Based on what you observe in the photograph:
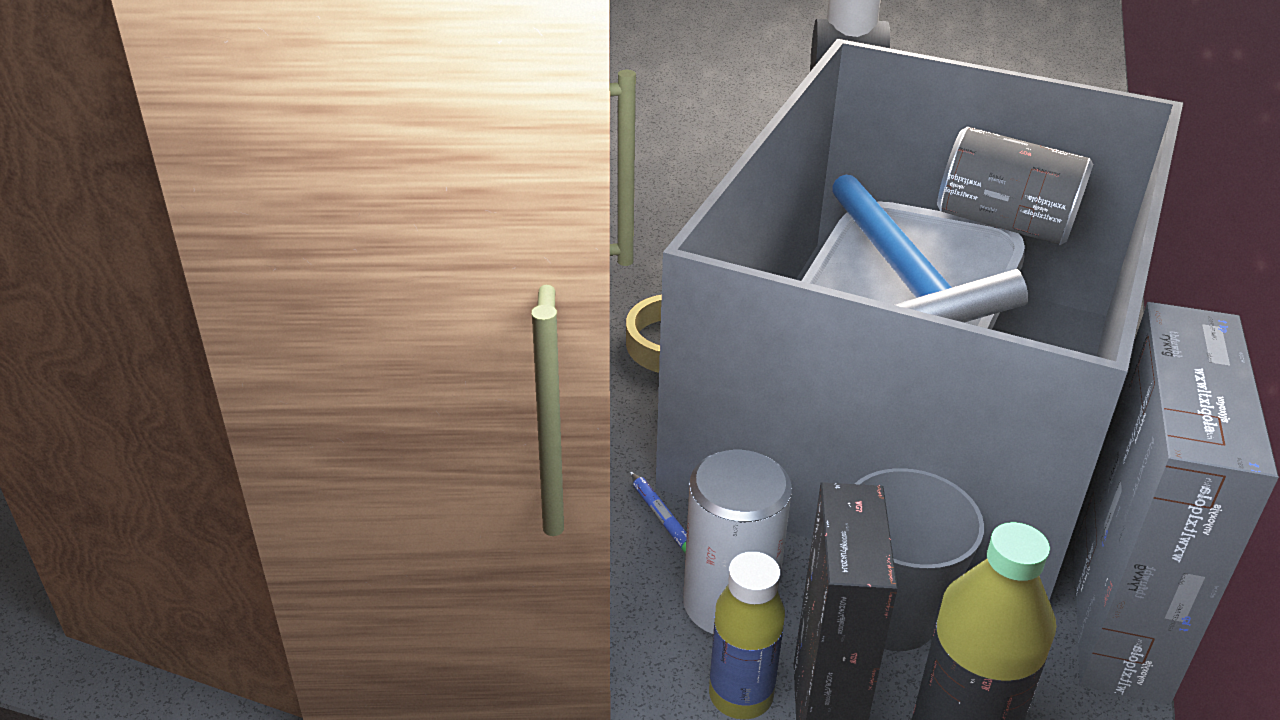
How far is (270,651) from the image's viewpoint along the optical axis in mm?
725

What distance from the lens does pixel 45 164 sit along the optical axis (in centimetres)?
53.9

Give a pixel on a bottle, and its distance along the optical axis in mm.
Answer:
(991, 634), 642 mm

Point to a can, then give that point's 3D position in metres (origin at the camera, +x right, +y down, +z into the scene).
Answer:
(731, 523), at (0.057, 0.103, 0.743)

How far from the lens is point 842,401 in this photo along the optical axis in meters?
0.803

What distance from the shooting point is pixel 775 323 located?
0.790 meters

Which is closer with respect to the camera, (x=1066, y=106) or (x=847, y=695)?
(x=847, y=695)

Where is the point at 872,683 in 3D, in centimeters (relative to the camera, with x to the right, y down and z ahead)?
(13.4, 18.6, 68.1)

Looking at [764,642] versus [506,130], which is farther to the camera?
[764,642]

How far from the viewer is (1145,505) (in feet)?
2.282

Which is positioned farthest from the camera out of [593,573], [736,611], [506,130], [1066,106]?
[1066,106]

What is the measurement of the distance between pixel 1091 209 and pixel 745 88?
1.835 ft

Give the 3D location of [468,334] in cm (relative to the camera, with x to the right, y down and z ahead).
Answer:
(-8.1, -1.2, 56.1)

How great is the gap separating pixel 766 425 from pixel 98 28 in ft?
1.678

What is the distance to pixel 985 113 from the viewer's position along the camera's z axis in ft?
3.471

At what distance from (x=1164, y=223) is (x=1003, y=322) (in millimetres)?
1942

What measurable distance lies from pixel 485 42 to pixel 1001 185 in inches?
23.95

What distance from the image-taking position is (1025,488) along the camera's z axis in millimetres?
780

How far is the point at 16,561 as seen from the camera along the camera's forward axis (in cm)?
86.2
